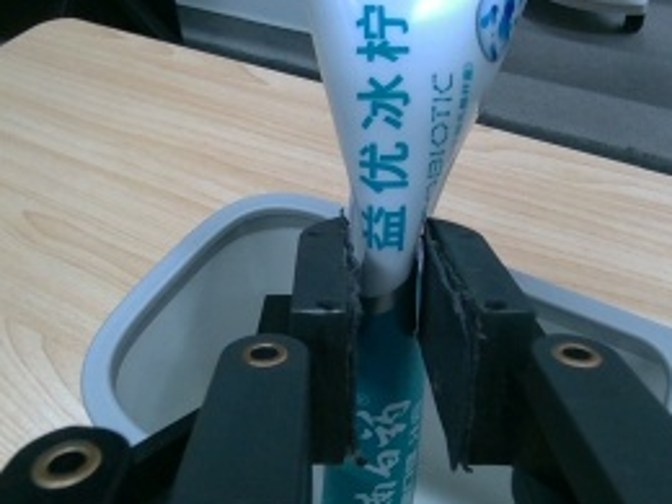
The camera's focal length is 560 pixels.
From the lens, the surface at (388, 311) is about 4 inches away.
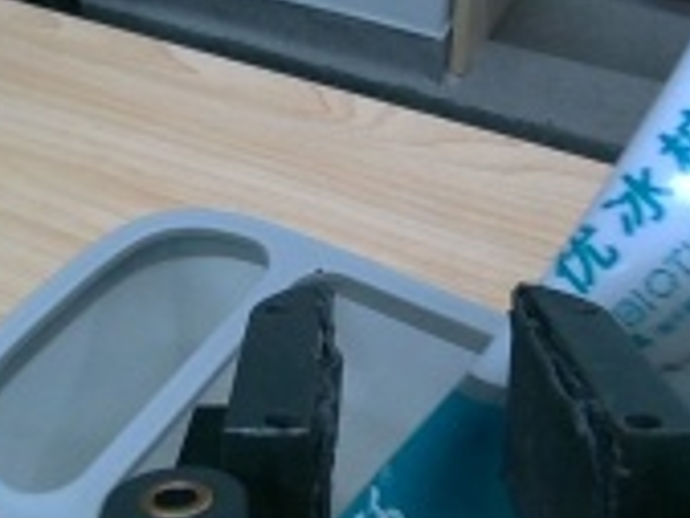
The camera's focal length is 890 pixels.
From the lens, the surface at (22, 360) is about 7 inches away.
